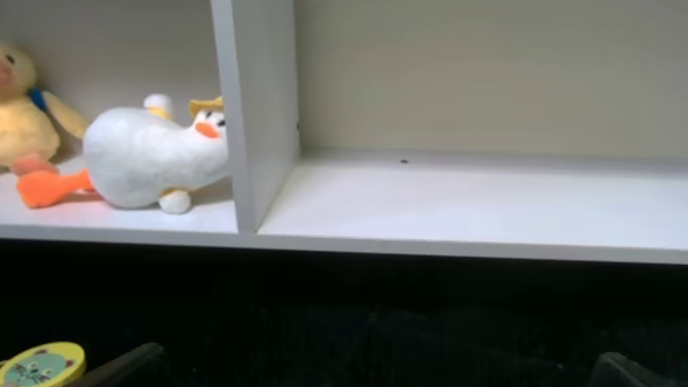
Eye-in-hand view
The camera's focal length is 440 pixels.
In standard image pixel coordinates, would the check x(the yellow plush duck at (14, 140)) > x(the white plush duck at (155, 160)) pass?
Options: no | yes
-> no
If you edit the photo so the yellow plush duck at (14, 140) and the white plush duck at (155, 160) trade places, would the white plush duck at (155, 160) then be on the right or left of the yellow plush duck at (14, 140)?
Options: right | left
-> left
